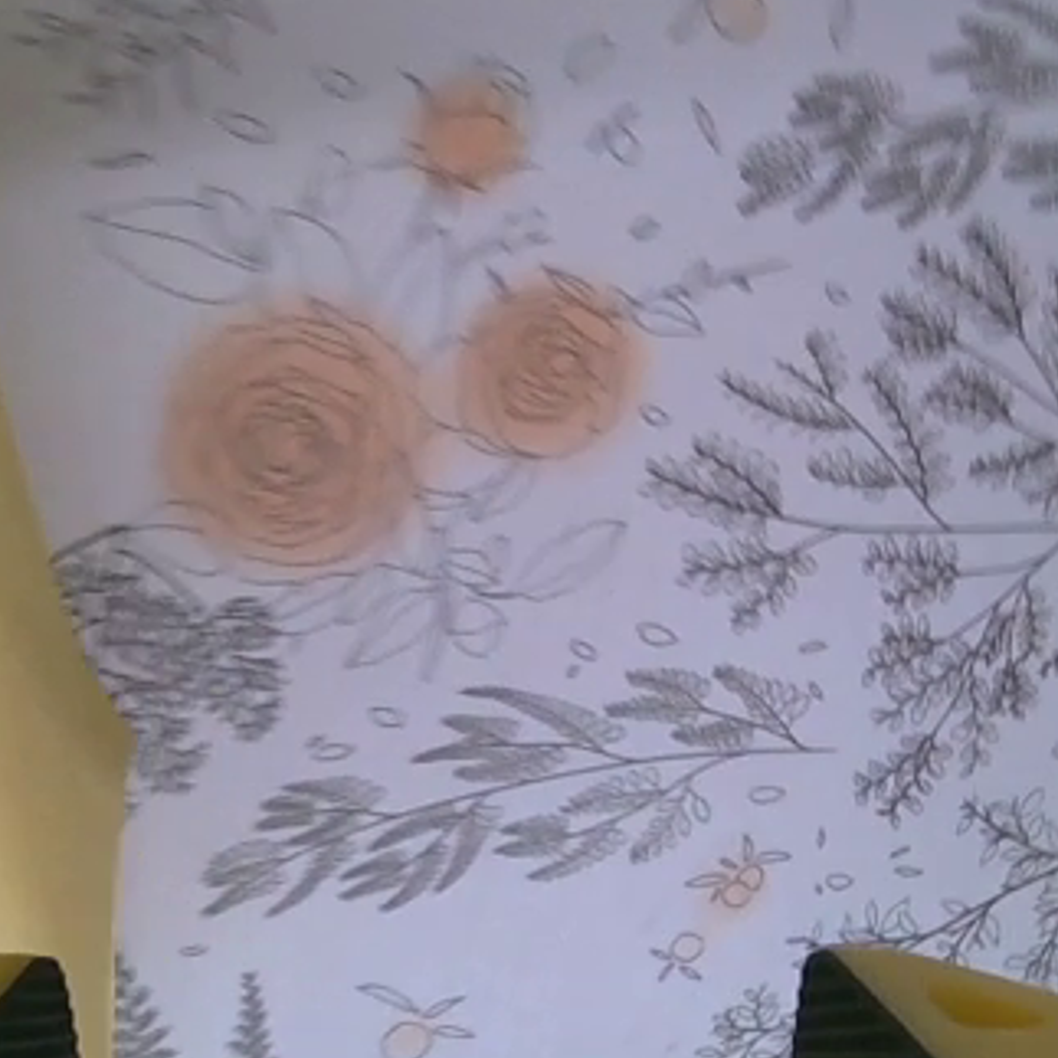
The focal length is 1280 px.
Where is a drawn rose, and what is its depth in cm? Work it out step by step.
Location: (293, 407)
Endpoints: (165, 434), (427, 434)
Apparent span = 427 - 165 = 262 px
Real span ~ 4.1 cm
Depth = focal length * real span / apparent span = 1280 * 4.1 / 262 = 20.0 cm
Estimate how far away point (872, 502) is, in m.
0.221
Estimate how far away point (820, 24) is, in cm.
20.5
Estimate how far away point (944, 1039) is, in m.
0.073
